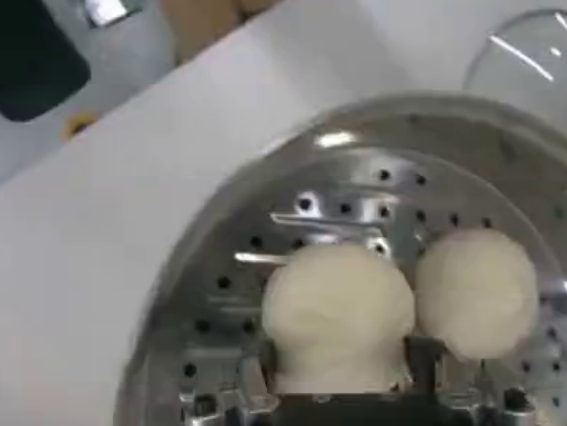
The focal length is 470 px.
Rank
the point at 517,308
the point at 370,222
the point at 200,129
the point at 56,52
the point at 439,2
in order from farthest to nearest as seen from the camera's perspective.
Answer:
the point at 56,52 > the point at 439,2 > the point at 200,129 > the point at 370,222 > the point at 517,308

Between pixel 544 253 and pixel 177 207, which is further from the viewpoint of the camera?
pixel 177 207

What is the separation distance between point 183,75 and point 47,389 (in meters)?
0.276

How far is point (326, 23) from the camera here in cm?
46.0

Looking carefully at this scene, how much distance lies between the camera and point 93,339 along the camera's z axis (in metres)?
0.370

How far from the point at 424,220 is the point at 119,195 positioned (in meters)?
0.247

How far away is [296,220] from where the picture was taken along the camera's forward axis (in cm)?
26.6

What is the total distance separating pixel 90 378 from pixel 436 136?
0.310 m

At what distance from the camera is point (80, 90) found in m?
0.883

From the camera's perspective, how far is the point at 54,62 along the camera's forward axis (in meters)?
0.832

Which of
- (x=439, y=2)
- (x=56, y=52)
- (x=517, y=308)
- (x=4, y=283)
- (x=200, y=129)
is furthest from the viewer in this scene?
(x=56, y=52)

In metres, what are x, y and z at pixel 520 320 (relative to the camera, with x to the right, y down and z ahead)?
(0.128, 0.058, 0.237)

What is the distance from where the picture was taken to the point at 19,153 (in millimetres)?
863

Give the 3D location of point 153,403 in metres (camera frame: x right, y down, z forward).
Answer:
(-0.065, 0.095, 0.233)

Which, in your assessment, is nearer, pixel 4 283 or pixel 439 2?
pixel 4 283

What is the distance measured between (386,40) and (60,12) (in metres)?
0.684

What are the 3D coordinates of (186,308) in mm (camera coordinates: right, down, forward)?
(-50, 50, 244)

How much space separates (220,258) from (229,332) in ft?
0.131

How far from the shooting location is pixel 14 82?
816 mm

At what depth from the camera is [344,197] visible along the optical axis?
274mm

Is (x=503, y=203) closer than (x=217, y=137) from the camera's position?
Yes

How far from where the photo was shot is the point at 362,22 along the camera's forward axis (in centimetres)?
47.0

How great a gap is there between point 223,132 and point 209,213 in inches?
9.68
